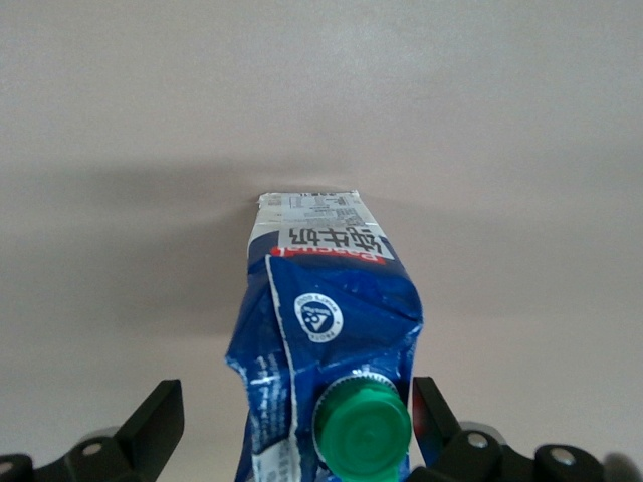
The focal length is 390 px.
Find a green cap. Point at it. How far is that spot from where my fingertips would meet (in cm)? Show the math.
Where the fingertips would meet: pixel (298, 384), depth ≈ 16.4 cm
Green cap: pixel (363, 421), depth ≈ 11.4 cm
Ahead = object depth − fingertip depth = 11.4 − 16.4 = -5.0 cm
Right of the fingertips ≈ 2.2 cm
Down from the fingertips ≈ -0.7 cm
Total distance = √(ahead² + right² + down²) = √((-5.0)² + 2.2² + (-0.7)²) = 5.5 cm
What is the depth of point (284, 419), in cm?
11.5
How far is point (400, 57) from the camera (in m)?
0.27
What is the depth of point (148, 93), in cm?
26.1
